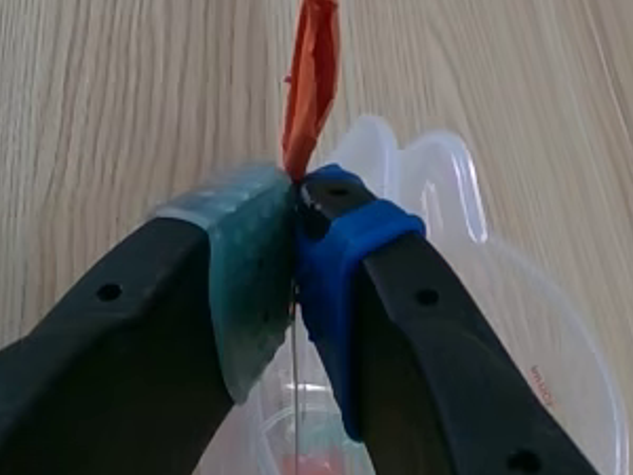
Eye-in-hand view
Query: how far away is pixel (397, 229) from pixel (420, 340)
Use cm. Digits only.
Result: 2.5
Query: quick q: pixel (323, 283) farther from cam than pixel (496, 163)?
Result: no
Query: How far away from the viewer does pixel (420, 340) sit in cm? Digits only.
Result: 8.1
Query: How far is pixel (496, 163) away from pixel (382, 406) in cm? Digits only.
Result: 26.3
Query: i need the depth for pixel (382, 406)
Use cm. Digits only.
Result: 9.4
